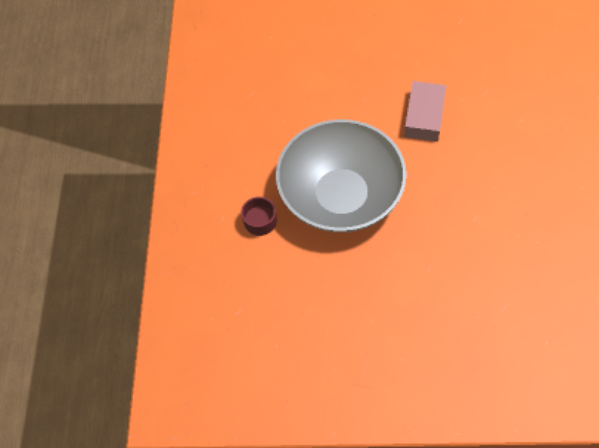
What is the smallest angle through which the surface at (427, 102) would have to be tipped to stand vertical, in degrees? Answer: about 90°
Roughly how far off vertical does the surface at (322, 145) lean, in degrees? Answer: about 47°
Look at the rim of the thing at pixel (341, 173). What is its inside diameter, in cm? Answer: about 12.8 cm
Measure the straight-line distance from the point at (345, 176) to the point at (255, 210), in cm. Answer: about 10.4 cm
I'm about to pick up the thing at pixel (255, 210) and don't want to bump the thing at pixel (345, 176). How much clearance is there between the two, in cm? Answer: about 1.3 cm
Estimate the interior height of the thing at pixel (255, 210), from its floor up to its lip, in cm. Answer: about 1.6 cm
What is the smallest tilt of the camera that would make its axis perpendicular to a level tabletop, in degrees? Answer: about 29°
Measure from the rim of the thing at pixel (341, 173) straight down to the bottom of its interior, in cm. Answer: about 3.6 cm
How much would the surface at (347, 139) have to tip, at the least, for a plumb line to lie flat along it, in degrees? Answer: about 44°
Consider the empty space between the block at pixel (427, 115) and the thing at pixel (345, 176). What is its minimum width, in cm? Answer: about 3.5 cm
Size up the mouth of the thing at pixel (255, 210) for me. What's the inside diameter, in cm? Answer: about 3.2 cm
